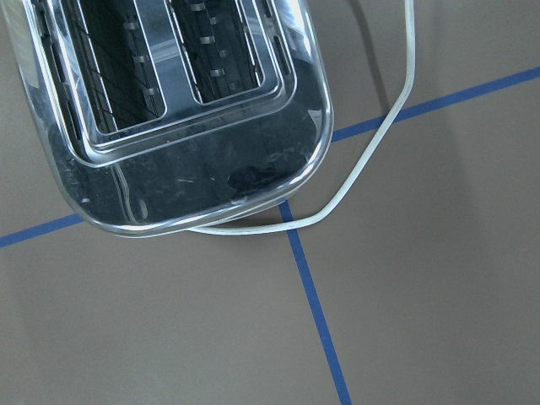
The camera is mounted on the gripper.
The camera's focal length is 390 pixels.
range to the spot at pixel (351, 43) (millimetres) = 385
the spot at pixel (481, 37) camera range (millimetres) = 382
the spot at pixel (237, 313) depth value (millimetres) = 381
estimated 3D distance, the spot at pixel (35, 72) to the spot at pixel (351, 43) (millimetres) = 284
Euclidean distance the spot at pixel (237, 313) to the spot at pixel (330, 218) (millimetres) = 130
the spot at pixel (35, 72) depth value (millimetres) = 209
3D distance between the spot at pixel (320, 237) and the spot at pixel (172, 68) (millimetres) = 228
